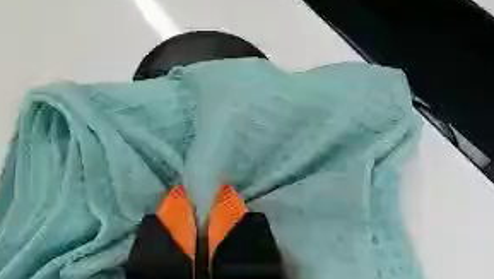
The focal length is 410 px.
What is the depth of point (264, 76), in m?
0.233
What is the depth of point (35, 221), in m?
0.192
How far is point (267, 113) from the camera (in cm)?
21.8
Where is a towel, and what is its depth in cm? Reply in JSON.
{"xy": [99, 170], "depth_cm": 20.5}
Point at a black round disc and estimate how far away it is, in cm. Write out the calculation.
Position in the image: (199, 53)
Endpoints: (141, 60), (249, 41)
Size in the image = sqrt((249 - 141)**2 + (60 - 41)**2) = 110 px
Physical size ~ 7.0 cm
Distance = focal length * physical size / size in the image = 410 * 7.0 / 110 = 26.1 cm
